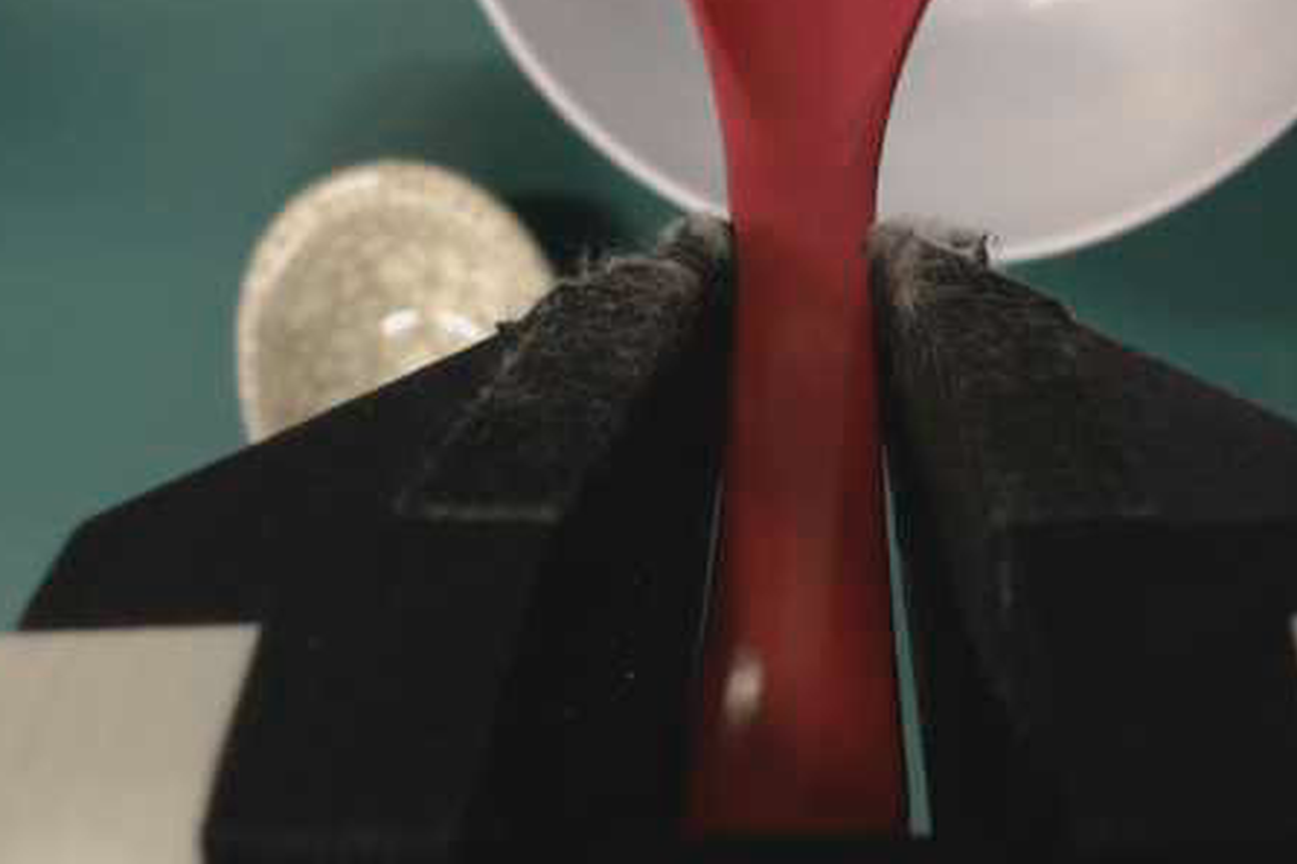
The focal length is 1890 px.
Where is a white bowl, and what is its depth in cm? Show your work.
Location: (394, 266)
Opposite edges: (236, 334), (508, 210)
Apparent span = sqrt((508 - 236)^2 + (334 - 210)^2) = 299 px
Physical span ≈ 5.7 cm
Distance from the camera = focal length * physical span / apparent span = 1890 * 5.7 / 299 = 36.0 cm
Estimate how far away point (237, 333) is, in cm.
34.7
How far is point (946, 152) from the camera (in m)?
0.309
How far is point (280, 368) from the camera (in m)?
0.351
